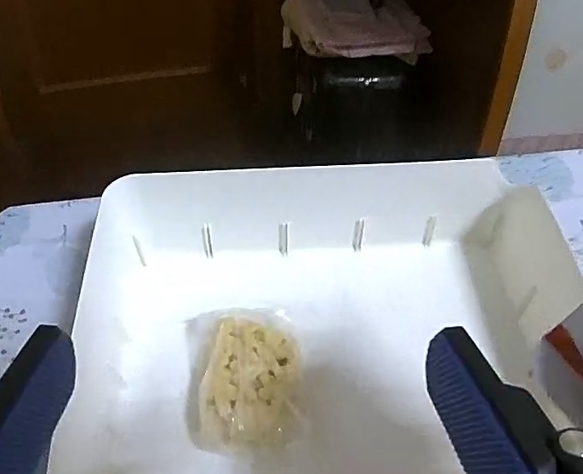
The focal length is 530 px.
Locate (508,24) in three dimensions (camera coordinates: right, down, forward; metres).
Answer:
(0.373, -0.348, 0.776)

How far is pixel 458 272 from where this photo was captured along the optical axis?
0.41 m

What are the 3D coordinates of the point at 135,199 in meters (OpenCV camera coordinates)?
(-0.110, -0.026, 0.360)

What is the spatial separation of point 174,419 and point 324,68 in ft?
3.04

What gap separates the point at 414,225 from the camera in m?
0.41

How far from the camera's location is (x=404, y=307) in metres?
0.39

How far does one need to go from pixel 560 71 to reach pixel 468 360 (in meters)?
0.99

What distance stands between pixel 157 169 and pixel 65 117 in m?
0.36

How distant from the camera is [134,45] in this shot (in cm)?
136.3

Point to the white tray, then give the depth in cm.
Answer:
(334, 208), 38.7 cm

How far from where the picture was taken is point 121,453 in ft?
0.99

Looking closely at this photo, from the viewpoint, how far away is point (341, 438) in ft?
1.05

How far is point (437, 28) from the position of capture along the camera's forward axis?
3.377 feet

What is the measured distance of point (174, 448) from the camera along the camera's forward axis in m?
0.31

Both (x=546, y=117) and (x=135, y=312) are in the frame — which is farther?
(x=546, y=117)

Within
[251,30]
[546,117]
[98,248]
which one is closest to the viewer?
[98,248]

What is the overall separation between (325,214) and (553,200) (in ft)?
0.80

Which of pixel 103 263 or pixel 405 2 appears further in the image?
pixel 405 2
